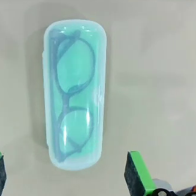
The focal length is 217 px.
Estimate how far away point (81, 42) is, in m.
0.206
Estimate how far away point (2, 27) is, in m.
0.205
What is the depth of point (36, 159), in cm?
26.4
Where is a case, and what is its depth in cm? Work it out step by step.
Position in the image: (73, 109)
Edges: (44, 95), (104, 95)
Size in pixels = 104 - 44 = 60 px
Actual size ≈ 6.6 cm
Distance from the camera = focal length * actual size / size in pixels = 217 * 6.6 / 60 = 23.9 cm
